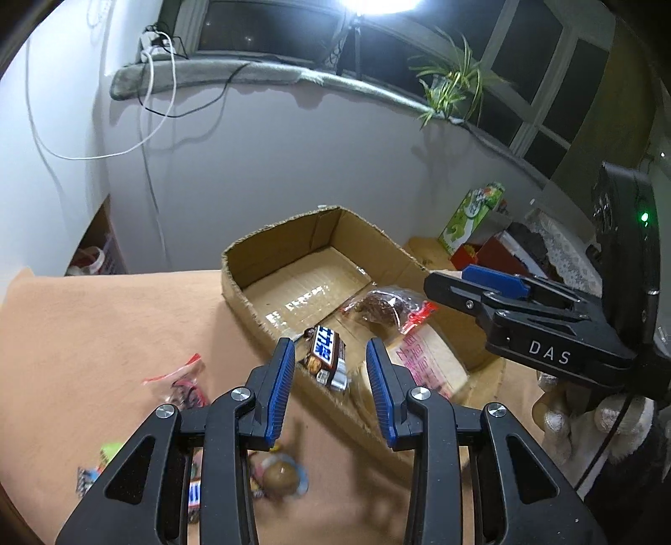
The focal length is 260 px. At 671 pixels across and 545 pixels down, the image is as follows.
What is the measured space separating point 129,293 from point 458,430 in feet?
0.951

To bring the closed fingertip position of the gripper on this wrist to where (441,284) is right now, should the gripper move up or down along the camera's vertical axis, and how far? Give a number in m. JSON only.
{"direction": "up", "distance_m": 0.031}

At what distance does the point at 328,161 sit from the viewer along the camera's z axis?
601 mm

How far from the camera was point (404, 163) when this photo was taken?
2.147ft

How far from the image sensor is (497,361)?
0.222 metres

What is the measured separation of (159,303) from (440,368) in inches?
10.93

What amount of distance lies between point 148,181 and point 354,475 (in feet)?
2.293

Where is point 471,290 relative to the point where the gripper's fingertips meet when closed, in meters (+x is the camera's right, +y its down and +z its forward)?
(0.081, -0.028, 0.002)

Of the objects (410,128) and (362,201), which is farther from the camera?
(362,201)

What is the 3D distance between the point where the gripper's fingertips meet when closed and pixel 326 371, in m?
0.057

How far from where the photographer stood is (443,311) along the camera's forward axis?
26.5cm

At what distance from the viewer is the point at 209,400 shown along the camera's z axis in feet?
0.580

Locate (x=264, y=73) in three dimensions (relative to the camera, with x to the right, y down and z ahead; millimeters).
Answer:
(-136, -419, 390)

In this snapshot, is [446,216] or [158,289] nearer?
[158,289]

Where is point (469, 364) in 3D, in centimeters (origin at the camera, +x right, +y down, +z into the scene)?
(16.1, 10.1, 25.9)

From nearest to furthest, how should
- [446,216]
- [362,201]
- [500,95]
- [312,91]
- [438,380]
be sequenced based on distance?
[438,380]
[312,91]
[362,201]
[446,216]
[500,95]

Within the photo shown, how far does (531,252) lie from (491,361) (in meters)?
0.868

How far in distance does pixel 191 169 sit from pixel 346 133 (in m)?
0.383

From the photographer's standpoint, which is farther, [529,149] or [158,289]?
[529,149]

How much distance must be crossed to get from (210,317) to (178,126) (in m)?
0.474

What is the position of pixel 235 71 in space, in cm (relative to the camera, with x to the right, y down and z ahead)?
(-19.3, -41.8, 37.0)

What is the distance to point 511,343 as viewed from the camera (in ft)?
0.307

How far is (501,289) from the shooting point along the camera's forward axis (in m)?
0.167

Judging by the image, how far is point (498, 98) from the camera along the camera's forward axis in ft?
3.756

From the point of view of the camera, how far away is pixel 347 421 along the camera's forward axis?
6.21 inches

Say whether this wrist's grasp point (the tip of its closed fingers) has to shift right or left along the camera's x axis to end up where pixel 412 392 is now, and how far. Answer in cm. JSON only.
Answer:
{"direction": "right", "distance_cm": 2.9}

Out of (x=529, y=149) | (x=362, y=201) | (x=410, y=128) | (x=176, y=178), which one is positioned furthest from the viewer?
(x=529, y=149)
